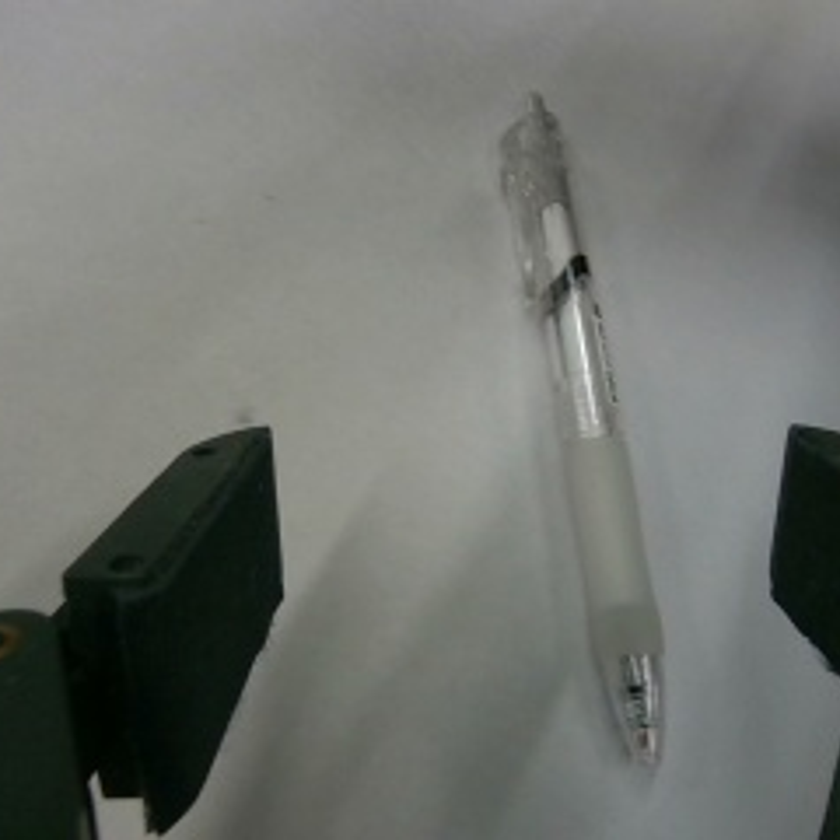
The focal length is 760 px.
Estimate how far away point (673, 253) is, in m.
0.18
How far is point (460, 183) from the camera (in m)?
0.18
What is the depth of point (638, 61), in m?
0.22
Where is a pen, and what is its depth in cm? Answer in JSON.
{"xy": [582, 411], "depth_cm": 14.6}
